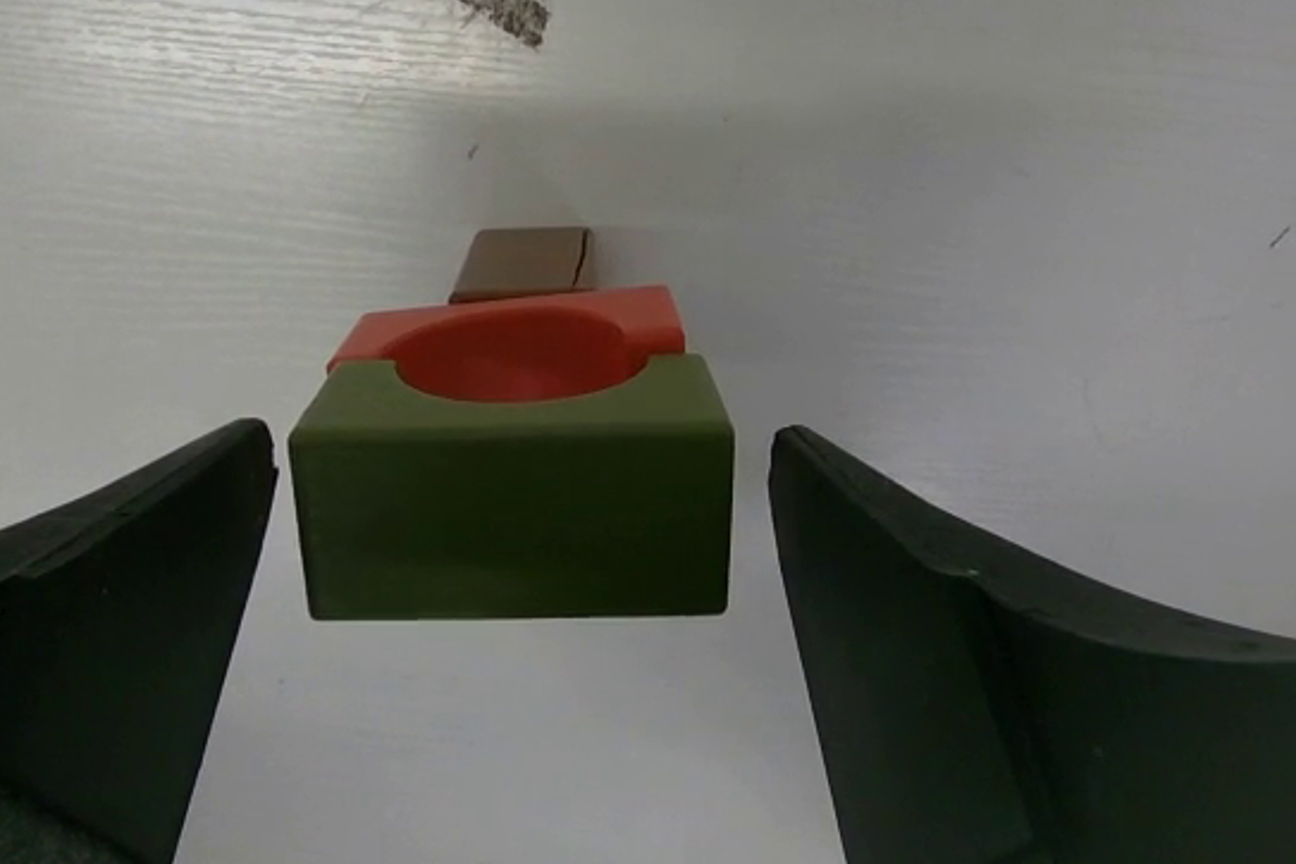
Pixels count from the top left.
1. To hide the green block near (445, 509), which half of the photo should you cover, the right or left?
left
2. Moving the green block near (445, 509) and the brown block near (514, 261) only sideways so that one eclipses the other as seen from the camera, which gets eclipsed, the brown block near (514, 261) or the green block near (445, 509)?
the brown block
3. To get the green block near (445, 509) sharp after focusing on the brown block near (514, 261), would the focus have to move closer in?
yes
4. Using top-left origin pixel coordinates, which of the green block near (445, 509) or the brown block near (514, 261) has the maximum vertical coordinate?
the green block
